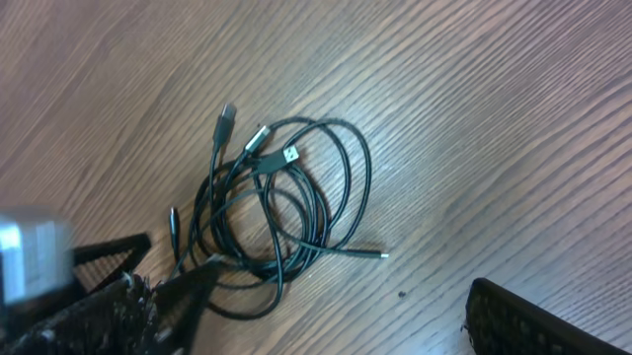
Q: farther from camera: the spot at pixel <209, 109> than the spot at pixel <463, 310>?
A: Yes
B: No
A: A
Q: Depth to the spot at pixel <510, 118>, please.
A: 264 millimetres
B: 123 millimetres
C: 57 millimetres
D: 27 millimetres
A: A
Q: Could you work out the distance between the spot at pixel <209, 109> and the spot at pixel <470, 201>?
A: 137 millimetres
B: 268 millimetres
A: B
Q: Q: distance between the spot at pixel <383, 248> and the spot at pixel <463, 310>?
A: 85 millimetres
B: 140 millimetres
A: A
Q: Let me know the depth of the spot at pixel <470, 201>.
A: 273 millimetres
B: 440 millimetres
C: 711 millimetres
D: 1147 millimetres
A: A
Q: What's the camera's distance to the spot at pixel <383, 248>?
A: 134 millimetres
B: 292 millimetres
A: B
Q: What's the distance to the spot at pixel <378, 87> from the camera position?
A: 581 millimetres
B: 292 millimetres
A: B
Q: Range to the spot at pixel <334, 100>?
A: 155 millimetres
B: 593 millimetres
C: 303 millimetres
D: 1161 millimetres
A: C
